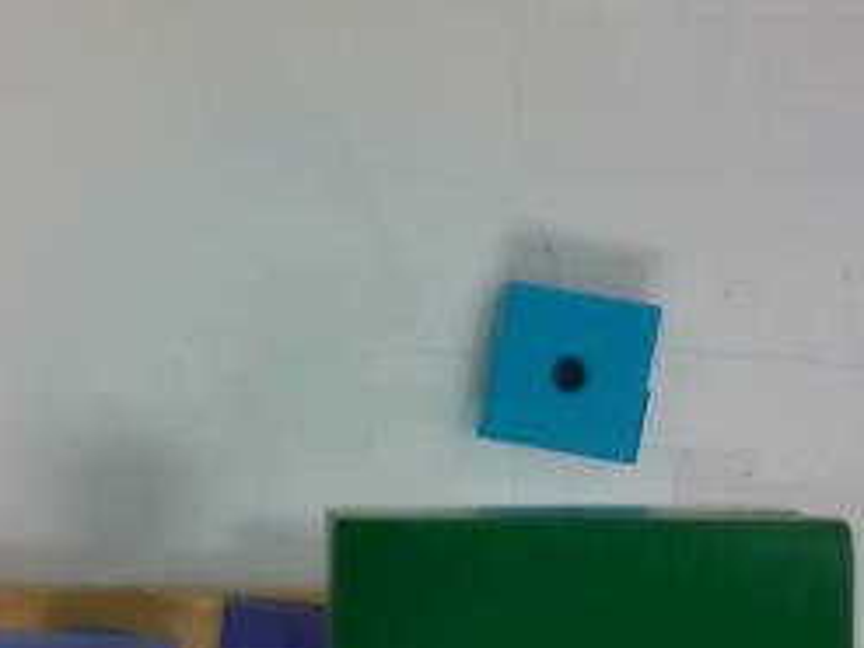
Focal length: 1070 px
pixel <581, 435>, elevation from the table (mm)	22
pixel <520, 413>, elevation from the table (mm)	23
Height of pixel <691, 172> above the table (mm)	0
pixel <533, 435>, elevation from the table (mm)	22
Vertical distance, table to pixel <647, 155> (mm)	0
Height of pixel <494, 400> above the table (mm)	22
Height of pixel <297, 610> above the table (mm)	31
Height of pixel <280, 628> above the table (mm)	33
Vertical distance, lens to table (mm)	494
